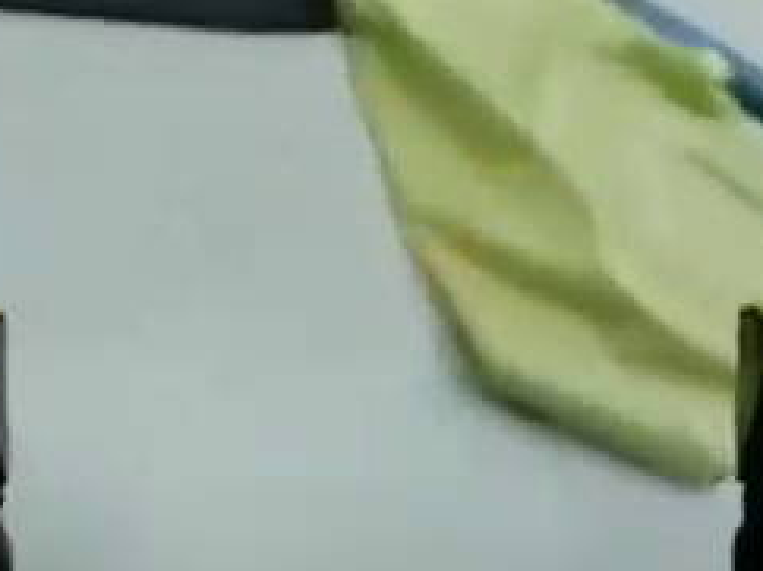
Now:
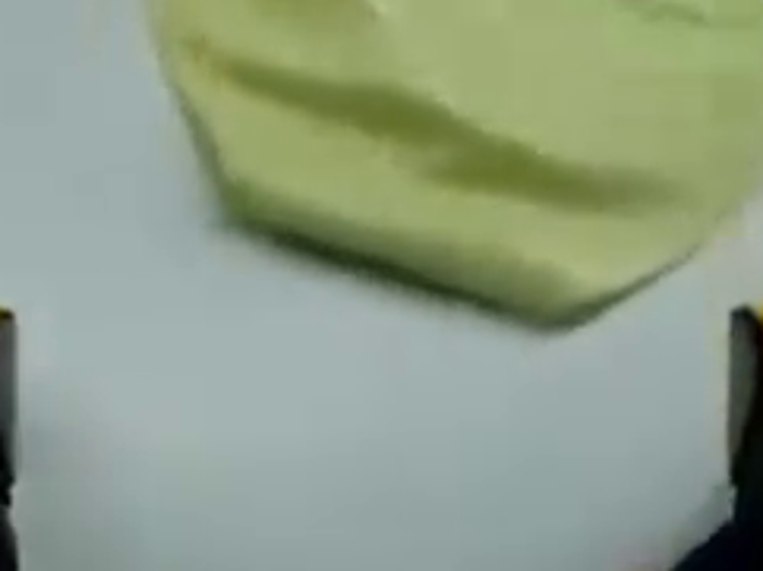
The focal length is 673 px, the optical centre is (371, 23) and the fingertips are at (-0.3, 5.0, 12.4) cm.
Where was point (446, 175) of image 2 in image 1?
[631, 359]
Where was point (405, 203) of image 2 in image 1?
[602, 382]
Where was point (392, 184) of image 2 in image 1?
[594, 365]
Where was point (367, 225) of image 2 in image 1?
[573, 399]
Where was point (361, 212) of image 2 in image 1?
[571, 389]
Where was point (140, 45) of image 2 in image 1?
[374, 209]
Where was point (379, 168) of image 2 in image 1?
[585, 351]
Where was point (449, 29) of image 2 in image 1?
[624, 217]
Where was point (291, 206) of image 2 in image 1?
[524, 383]
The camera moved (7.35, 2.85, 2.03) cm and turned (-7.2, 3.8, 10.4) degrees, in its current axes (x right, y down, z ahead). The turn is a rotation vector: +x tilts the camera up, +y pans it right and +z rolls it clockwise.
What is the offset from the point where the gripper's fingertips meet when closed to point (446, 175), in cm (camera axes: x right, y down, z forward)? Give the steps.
Same point in image 1: (631, 359)
Lens distortion: too large to triangulate
Depth ~ 20.3 cm
Right of the camera = (x - centre x) * depth / focal length = (446 - 371) * 20.3 / 673 = 2.3 cm
Down from the camera = (y - centre y) * depth / focal length = (175 - 23) * 20.3 / 673 = 4.6 cm
Offset = (right, down, depth) - fingertips = (2.3, 4.6, 20.3) - (-0.3, 5.0, 12.4) = (2.6, -0.4, 7.9) cm
Between the fingers? no
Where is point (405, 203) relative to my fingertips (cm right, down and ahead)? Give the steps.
Same point in image 1: (602, 382)
Lens distortion: too large to triangulate
Depth ~ 19.0 cm
Right of the camera = (x - centre x) * depth / focal length = (405 - 371) * 19.0 / 673 = 1.0 cm
Down from the camera = (y - centre y) * depth / focal length = (203 - 23) * 19.0 / 673 = 5.1 cm
Offset = (right, down, depth) - fingertips = (1.0, 5.1, 19.0) - (-0.3, 5.0, 12.4) = (1.3, 0.1, 6.6) cm
Between the fingers? no
